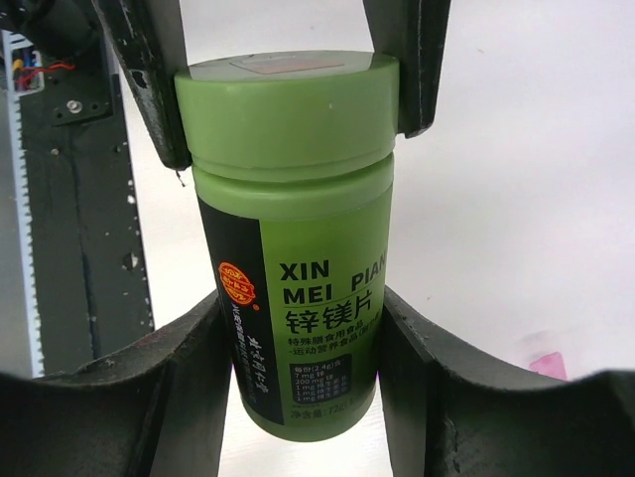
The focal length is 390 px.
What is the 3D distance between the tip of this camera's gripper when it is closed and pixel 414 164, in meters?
0.275

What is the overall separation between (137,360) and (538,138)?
1.357 ft

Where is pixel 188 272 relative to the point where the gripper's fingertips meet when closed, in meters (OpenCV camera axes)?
(-0.126, 0.011, 0.241)

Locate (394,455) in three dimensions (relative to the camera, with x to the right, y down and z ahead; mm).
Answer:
(22, 62, 111)

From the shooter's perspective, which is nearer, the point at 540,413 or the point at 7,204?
the point at 540,413

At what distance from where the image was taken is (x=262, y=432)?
364 millimetres

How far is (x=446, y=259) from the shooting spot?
37.1cm

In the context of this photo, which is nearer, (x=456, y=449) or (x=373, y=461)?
(x=456, y=449)

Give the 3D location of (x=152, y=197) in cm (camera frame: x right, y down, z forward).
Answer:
(-17.2, -4.6, 40.4)

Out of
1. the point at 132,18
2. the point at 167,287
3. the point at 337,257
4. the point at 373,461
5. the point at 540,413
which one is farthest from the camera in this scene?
the point at 167,287

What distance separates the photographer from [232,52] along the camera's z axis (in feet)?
1.379

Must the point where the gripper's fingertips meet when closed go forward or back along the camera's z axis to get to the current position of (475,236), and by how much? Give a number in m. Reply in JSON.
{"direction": "forward", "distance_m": 0.223}

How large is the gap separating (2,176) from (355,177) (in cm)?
48.8

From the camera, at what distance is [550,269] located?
14.26 inches

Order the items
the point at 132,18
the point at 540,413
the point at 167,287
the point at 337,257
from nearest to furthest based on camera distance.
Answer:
the point at 540,413 < the point at 132,18 < the point at 337,257 < the point at 167,287

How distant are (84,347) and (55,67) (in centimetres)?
30.7

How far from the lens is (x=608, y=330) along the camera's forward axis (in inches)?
13.82

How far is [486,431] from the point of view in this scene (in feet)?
0.177

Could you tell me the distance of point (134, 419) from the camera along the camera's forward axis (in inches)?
2.41

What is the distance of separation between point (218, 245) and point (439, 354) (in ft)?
0.182

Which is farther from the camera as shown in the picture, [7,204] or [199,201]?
[7,204]

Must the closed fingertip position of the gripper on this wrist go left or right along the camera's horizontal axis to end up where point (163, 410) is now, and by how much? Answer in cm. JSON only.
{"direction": "left", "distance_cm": 2.5}

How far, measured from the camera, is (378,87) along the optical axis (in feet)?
0.246

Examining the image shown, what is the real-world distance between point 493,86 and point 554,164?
0.098 m

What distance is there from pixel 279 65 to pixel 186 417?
8.1 cm

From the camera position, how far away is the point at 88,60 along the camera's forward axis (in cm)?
42.4

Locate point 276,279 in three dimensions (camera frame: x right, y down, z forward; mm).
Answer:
(-9, 9, 89)
